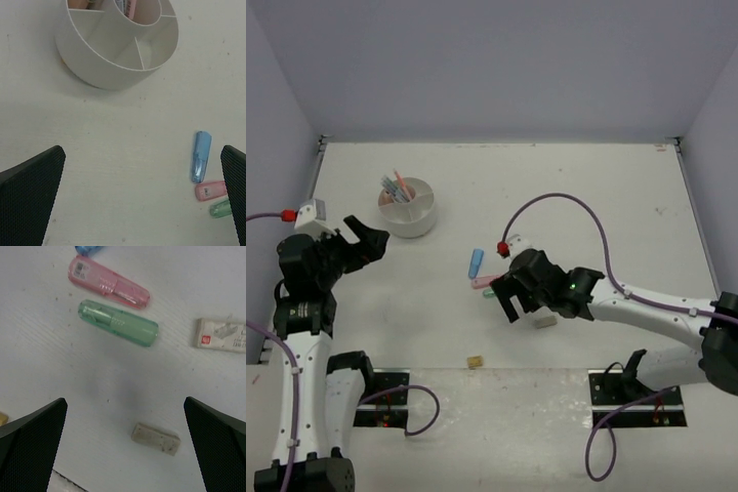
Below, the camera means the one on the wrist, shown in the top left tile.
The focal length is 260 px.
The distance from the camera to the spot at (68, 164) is 34 cm.
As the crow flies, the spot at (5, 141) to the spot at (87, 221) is 14 cm.
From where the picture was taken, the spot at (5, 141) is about 32 cm away.
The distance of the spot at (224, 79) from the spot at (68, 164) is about 34 cm.
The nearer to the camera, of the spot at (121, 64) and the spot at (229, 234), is the spot at (121, 64).
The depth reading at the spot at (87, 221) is 33 cm.
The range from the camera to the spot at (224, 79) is 49 cm.
